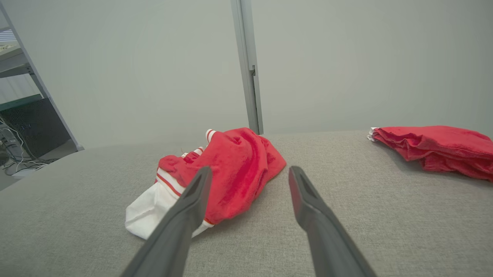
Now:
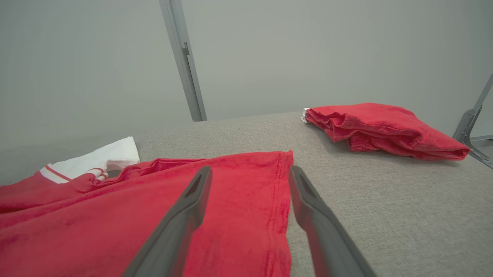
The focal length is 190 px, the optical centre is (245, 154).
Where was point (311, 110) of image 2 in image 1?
[380, 129]
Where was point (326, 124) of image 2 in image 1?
[398, 143]
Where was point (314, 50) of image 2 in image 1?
[376, 70]
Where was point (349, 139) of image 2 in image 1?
[423, 159]
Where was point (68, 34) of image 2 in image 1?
[158, 58]
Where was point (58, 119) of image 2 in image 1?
[139, 126]
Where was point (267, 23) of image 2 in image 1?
[329, 47]
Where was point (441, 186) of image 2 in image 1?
out of view
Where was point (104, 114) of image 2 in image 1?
[177, 124]
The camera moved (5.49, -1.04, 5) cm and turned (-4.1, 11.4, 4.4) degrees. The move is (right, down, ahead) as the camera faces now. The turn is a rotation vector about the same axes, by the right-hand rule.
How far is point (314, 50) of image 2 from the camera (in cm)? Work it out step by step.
In image 1: (376, 70)
Lens distortion: small
Corrected for the turn = (376, 70) rotated by (4.1, -11.4, -4.4) degrees = (323, 55)
Disparity in x = 323 − 314 = 9 px, too small to triangulate
Depth by eye ≈ 58.0 cm
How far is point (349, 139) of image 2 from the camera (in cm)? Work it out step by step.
In image 1: (423, 159)
Lens distortion: too large to triangulate
Depth by eye ≈ 24.2 cm
